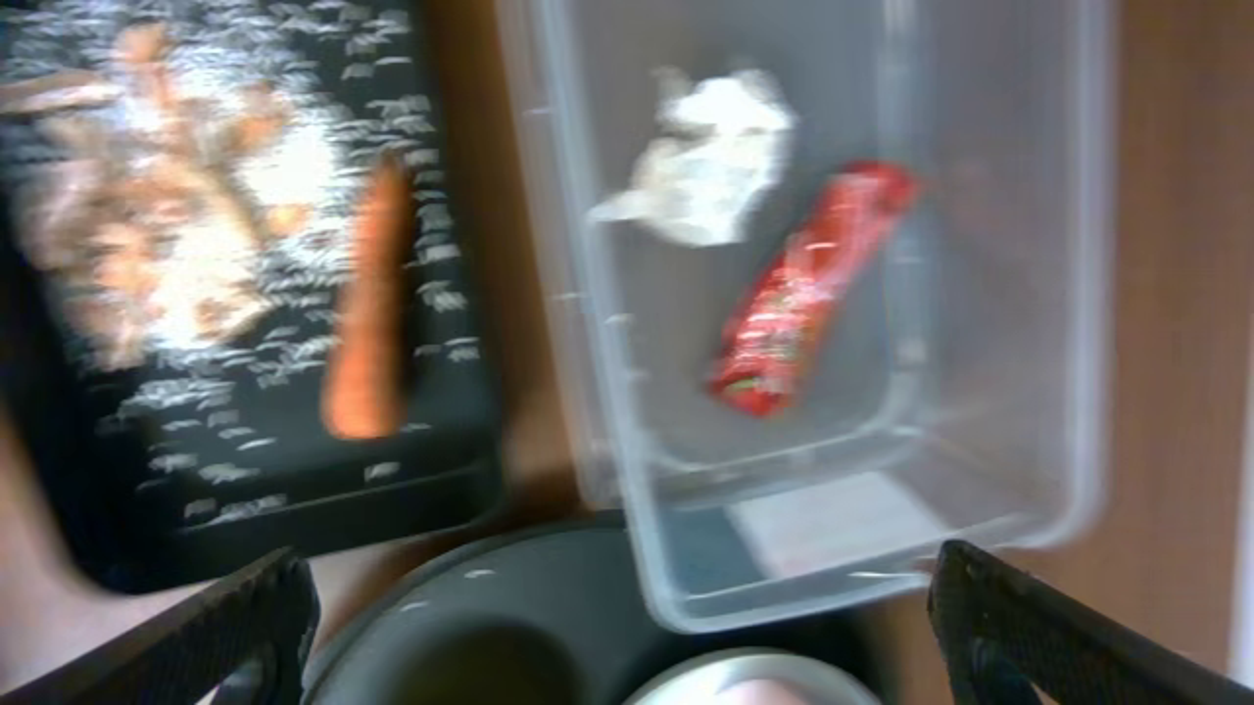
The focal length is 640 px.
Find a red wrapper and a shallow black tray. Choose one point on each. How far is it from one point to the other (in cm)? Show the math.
Red wrapper: pixel (772, 333), depth ~ 31.2 cm
Shallow black tray: pixel (167, 525), depth ~ 29.7 cm
Difference in the image plane ~ 30.2 cm
Depth difference = 31.2 - 29.7 = 1.5 cm
Straight-line distance = sqrt(difference in the image plane**2 + depth difference**2) = sqrt(30.2**2 + 1.5**2) = 30.2 cm
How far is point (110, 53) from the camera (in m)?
0.252
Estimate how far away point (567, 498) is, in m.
0.331
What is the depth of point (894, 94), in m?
0.316
